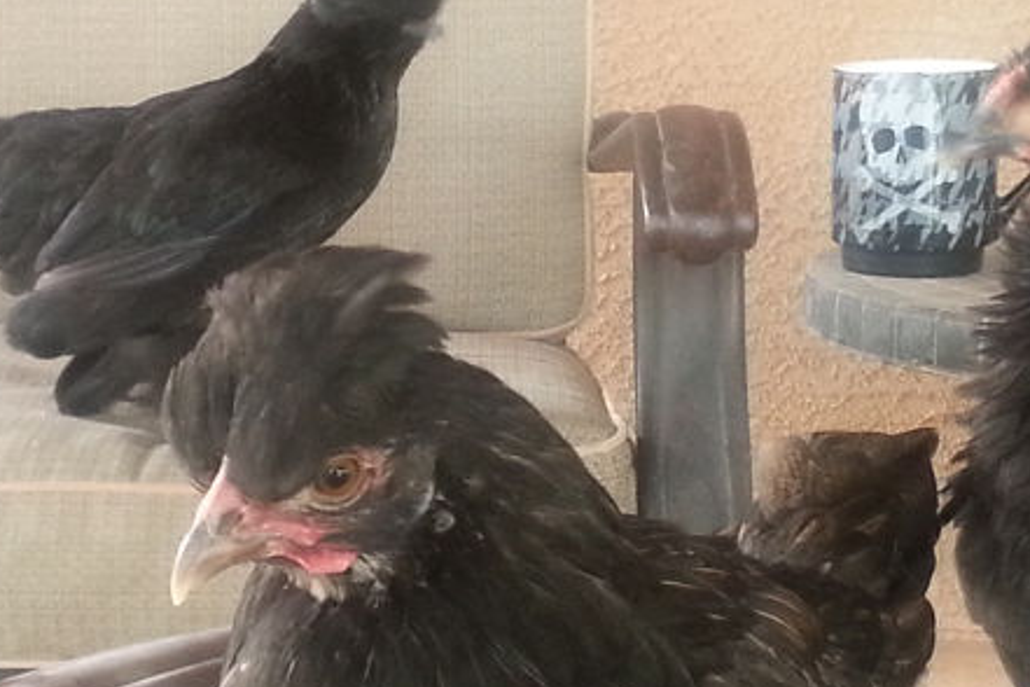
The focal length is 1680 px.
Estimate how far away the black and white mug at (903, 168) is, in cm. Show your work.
Edges: (914, 59), (914, 278)
True span ~ 12.4 cm
Apparent span = 278 - 59 = 219 px
Depth = focal length * true span / apparent span = 1680 * 12.4 / 219 = 95.1 cm
